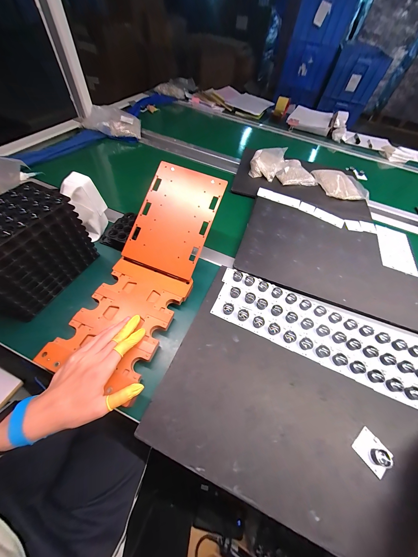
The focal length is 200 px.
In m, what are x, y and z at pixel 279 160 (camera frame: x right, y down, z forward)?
(0.265, -0.446, 0.737)

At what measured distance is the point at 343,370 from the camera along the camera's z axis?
0.37m

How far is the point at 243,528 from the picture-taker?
0.61m

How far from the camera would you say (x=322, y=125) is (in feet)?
3.38

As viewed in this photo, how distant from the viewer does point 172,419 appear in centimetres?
31.0

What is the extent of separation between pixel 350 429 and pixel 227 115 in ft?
4.63

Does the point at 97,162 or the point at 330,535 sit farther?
the point at 97,162

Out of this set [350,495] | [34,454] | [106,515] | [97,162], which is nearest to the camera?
[350,495]

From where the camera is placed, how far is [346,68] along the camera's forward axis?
5.221 ft

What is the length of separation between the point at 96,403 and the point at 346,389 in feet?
1.37

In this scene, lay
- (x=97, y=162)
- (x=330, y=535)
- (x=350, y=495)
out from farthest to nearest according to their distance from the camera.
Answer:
(x=97, y=162)
(x=350, y=495)
(x=330, y=535)

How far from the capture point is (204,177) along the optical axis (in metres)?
0.43

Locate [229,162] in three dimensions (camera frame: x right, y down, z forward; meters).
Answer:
(0.081, -0.452, 0.760)

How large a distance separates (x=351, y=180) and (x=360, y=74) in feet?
5.55

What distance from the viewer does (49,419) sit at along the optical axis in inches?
10.00

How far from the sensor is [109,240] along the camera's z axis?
47.9 centimetres

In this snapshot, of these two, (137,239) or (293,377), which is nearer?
(293,377)

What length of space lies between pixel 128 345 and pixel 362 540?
41.5cm

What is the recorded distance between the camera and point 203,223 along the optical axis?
417 millimetres

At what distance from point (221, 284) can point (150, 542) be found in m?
0.81

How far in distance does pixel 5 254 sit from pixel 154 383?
0.31m

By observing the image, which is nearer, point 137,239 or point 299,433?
point 299,433

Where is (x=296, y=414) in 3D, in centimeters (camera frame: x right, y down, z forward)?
(14.9, 23.2, 33.2)
